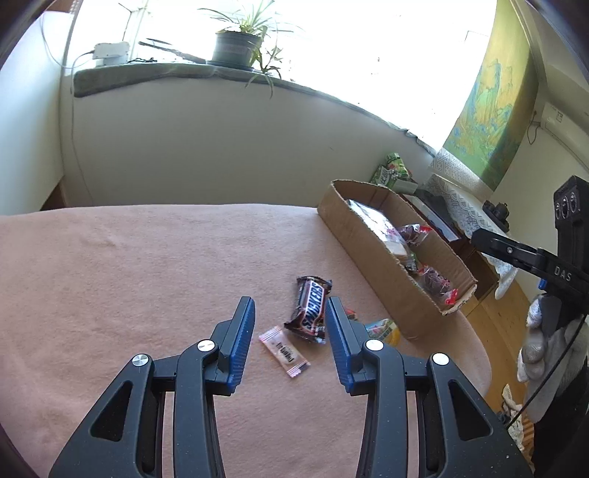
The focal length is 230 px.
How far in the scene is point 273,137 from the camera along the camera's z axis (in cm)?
64.5

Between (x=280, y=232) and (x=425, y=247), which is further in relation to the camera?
(x=425, y=247)

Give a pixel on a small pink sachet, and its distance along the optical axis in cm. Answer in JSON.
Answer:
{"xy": [284, 350], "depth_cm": 18.8}

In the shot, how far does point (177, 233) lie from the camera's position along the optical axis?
0.250 metres

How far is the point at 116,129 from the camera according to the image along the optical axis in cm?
42.1

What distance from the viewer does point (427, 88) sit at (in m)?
1.390

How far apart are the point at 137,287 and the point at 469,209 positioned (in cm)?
130.6

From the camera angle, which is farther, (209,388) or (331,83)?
(331,83)

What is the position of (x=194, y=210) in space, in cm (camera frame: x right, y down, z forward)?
(-13.2, -4.7, 29.0)

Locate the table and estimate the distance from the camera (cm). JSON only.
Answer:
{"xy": [129, 265], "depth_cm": 19.4}

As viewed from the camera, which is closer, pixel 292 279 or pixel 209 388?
pixel 209 388

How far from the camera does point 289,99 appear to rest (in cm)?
57.2

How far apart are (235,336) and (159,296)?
0.144 metres

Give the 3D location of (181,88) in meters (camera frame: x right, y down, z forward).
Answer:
(-0.283, -0.406, 0.434)

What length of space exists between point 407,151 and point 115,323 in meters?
1.132

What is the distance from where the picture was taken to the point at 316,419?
14.5 centimetres

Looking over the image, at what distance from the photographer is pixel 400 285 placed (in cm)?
23.5

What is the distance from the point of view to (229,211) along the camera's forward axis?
0.309 m

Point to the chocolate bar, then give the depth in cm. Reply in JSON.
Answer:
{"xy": [309, 308], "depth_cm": 21.1}

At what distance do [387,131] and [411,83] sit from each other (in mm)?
1257
